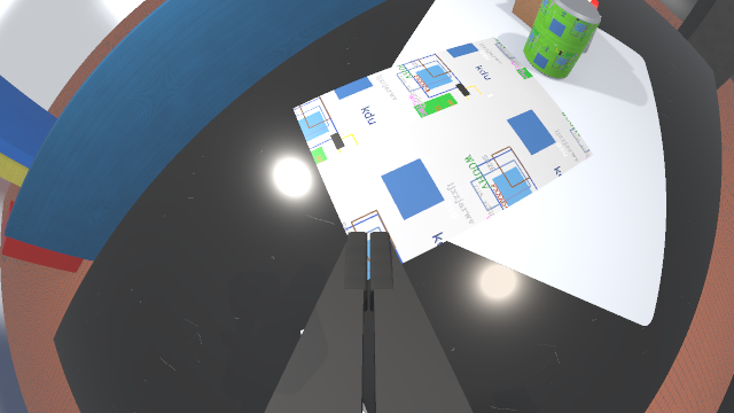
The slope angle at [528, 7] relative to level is 90 degrees.
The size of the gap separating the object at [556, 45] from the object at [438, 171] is 0.011 m.
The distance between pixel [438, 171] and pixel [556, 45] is 0.223 m.
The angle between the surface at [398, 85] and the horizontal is 0 degrees.
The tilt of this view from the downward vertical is 18 degrees.
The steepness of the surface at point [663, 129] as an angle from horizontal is 1 degree.
